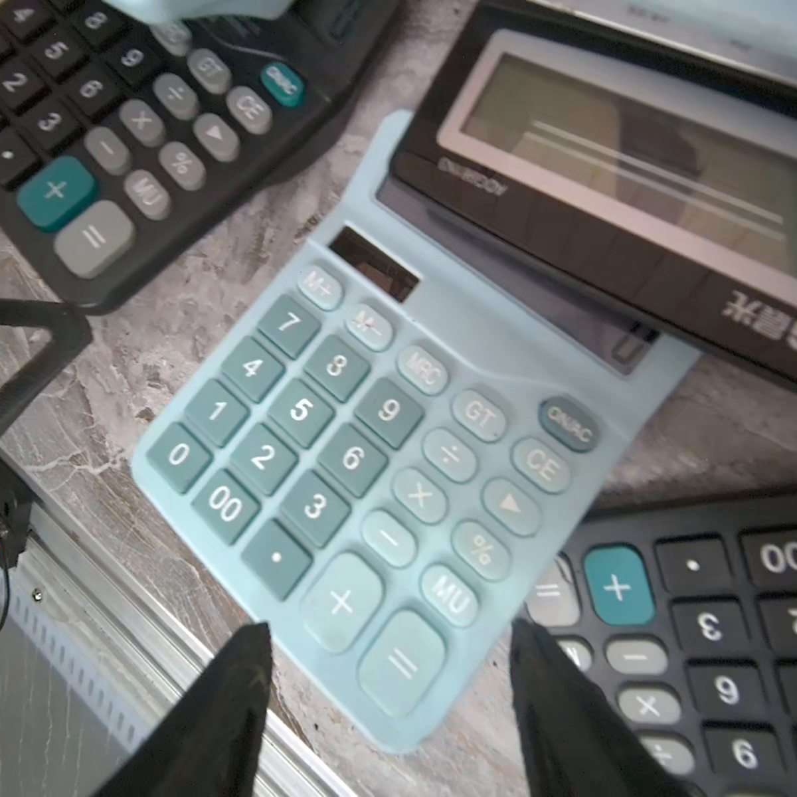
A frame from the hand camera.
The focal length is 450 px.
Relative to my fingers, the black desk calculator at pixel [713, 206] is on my right.
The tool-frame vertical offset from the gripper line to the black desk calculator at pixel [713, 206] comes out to 0.078 meters up.
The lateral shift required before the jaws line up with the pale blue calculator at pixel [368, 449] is 0.008 meters to the left.
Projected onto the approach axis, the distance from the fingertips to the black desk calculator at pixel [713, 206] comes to 0.047 meters.
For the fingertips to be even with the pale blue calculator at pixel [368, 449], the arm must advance 0.043 meters.
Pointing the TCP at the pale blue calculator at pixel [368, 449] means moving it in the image up.
